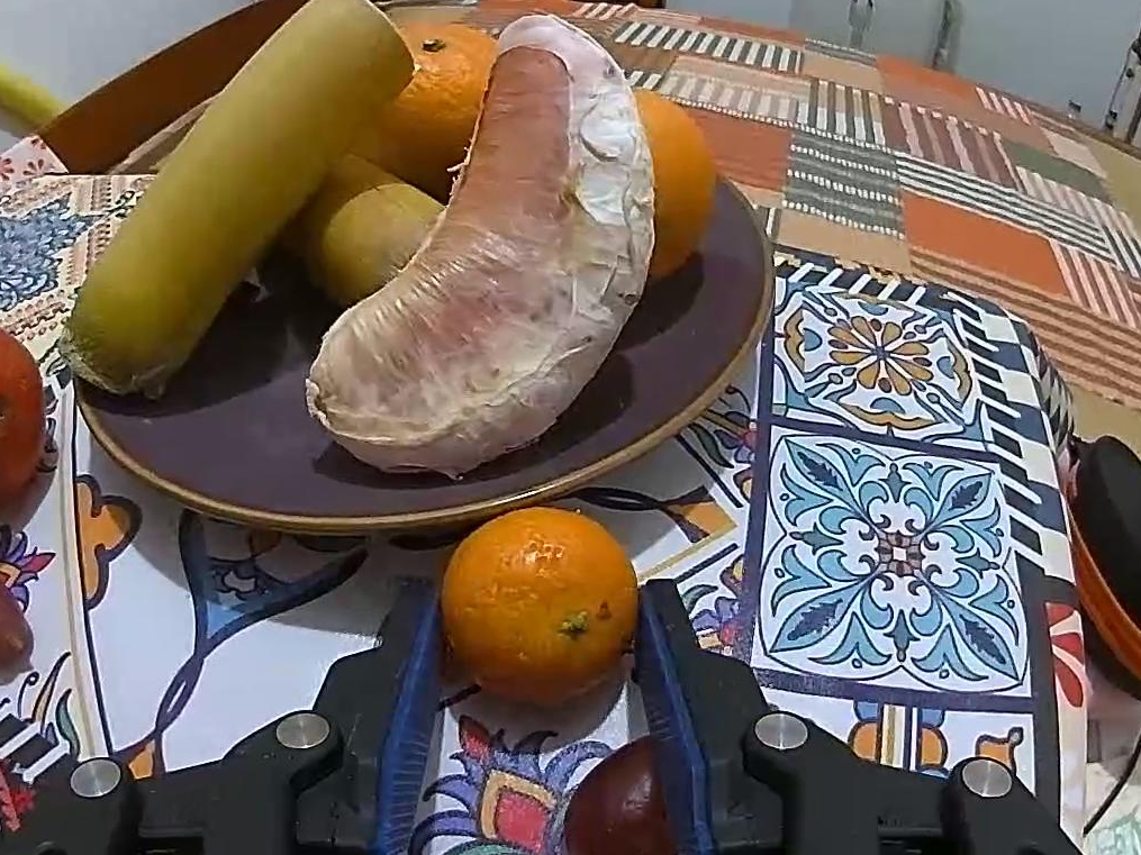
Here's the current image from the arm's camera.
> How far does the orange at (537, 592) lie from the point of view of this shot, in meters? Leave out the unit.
0.107
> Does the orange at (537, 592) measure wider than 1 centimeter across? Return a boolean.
True
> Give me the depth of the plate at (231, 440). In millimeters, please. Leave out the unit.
147
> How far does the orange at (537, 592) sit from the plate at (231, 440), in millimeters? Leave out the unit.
83
